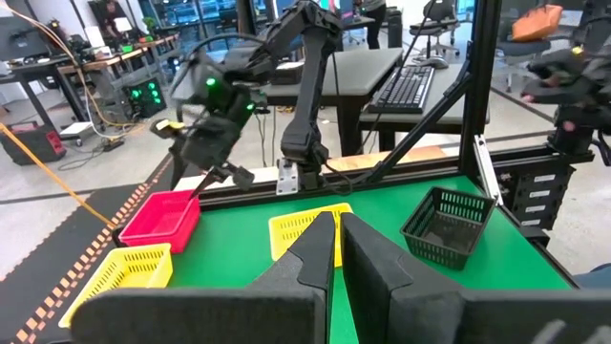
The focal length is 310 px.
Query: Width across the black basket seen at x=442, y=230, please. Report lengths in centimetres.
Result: Around 11.6 centimetres across.
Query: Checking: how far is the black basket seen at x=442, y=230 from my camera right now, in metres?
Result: 0.567 metres.
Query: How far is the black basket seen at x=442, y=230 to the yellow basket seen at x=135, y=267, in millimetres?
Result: I get 571 millimetres.
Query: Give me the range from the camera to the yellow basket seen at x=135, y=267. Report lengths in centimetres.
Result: The depth is 56.6 centimetres.
